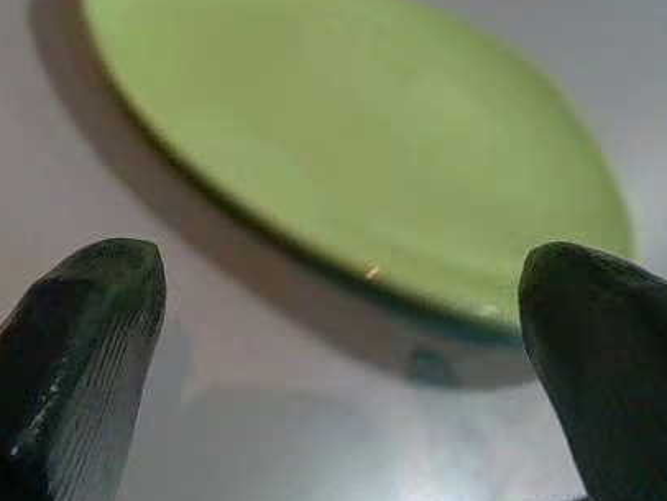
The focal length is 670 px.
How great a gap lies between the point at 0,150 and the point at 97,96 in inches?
1.41

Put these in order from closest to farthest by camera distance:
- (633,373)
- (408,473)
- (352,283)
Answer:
(633,373)
(408,473)
(352,283)

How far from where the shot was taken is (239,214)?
0.531ft

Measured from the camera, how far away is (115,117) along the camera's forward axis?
169 mm

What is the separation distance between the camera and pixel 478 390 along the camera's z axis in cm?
15.5

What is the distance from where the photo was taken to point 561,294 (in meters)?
0.095

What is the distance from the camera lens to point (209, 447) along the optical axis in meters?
0.117

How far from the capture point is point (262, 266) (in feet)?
0.502

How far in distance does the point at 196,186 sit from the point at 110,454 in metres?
0.093

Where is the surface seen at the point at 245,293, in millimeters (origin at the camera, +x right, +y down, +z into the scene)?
(-19, 9, 145)

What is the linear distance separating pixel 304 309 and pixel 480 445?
46 mm

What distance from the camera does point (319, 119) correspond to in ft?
0.674

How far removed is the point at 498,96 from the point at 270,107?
0.380 feet

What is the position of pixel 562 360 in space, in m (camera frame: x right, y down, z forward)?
(0.031, 0.015, 0.095)

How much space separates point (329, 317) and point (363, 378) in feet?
0.052

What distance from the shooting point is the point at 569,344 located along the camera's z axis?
9.2cm

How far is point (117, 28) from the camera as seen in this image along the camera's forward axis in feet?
0.602

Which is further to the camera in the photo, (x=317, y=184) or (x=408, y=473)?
(x=317, y=184)

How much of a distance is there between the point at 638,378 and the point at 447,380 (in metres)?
0.079

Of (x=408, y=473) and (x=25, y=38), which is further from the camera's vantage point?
(x=25, y=38)

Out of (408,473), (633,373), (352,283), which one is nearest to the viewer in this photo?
(633,373)

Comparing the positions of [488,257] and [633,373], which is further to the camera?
[488,257]

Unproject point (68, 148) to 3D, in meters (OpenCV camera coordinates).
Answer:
(-0.063, -0.024, 0.153)
